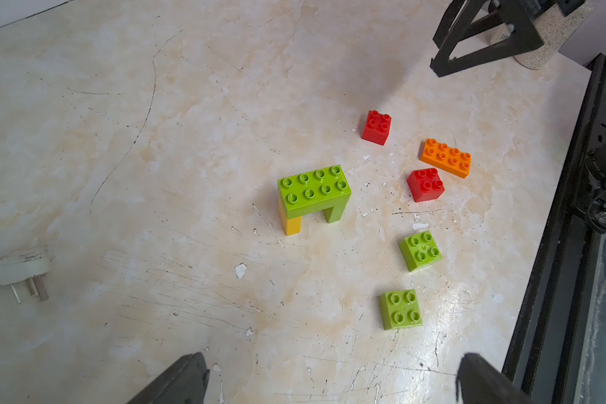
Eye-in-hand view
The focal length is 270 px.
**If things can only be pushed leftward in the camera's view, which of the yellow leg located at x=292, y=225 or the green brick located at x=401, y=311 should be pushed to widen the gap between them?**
the yellow leg

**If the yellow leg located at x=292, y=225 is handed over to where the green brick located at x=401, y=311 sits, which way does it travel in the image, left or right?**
right

